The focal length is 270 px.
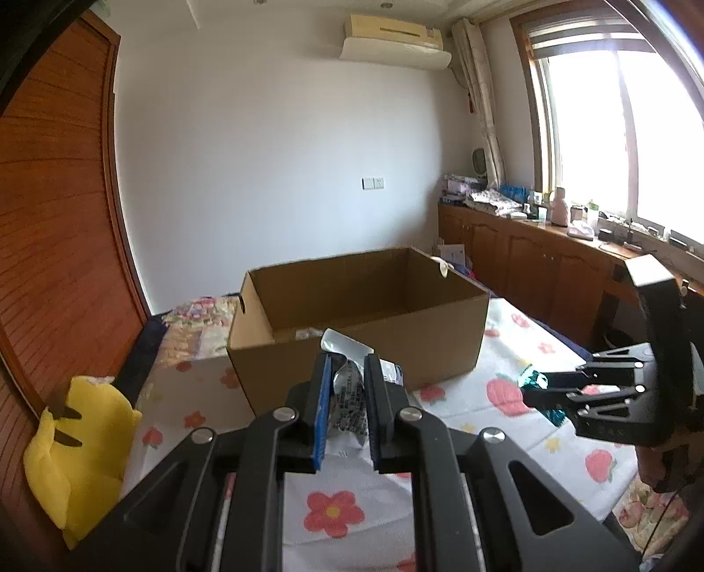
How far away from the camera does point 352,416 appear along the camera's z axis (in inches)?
4.39

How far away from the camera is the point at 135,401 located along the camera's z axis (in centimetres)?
51.4

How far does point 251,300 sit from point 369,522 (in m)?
0.338

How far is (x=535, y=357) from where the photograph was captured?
0.349 meters

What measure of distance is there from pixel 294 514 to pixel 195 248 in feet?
6.492

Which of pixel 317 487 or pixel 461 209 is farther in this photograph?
pixel 461 209

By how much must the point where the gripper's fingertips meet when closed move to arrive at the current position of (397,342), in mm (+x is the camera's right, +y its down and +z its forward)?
(51, 19, 152)

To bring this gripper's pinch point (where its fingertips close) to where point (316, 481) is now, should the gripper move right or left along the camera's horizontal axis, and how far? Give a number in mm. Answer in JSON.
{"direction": "left", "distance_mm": 33}

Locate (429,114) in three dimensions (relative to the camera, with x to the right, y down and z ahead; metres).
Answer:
(0.652, -1.449, 1.800)

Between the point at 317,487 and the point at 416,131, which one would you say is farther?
the point at 416,131

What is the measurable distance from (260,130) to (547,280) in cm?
205.1

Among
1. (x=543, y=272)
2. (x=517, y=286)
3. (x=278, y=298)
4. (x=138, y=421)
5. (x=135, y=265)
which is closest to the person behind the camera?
(x=138, y=421)

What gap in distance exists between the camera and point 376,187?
195.6 centimetres

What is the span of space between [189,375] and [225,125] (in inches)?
70.47

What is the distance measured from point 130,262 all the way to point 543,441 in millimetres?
2261

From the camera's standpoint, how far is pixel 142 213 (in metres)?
1.509

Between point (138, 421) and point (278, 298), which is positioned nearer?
point (138, 421)

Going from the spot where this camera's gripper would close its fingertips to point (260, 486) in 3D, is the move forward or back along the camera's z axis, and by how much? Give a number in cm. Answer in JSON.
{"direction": "back", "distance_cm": 8.2}

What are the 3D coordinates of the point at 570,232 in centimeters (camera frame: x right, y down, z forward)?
(116.6, -31.1, 105.0)

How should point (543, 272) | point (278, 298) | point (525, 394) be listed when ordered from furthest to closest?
1. point (543, 272)
2. point (278, 298)
3. point (525, 394)

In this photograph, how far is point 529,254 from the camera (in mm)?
1335

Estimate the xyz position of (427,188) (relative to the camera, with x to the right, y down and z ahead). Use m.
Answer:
(0.649, -0.853, 2.066)

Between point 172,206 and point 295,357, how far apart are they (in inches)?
75.65

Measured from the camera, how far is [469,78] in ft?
4.829

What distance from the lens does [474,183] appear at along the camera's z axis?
182.3cm

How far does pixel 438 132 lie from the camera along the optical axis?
1880 millimetres

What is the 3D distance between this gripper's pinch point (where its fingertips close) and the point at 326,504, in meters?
0.179
